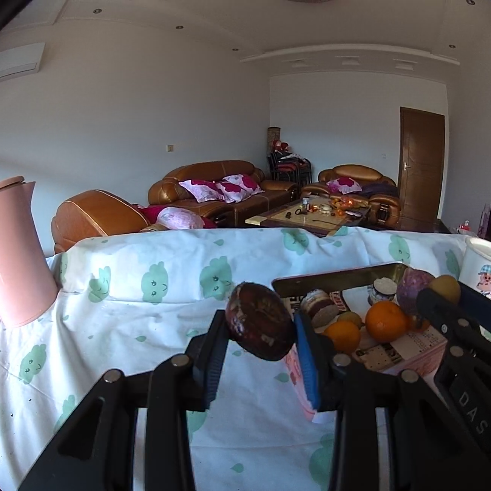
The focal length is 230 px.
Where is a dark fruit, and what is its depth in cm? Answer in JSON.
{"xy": [260, 323], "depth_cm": 10.2}
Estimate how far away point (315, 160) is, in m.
4.077
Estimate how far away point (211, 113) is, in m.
2.881
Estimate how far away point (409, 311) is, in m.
0.192
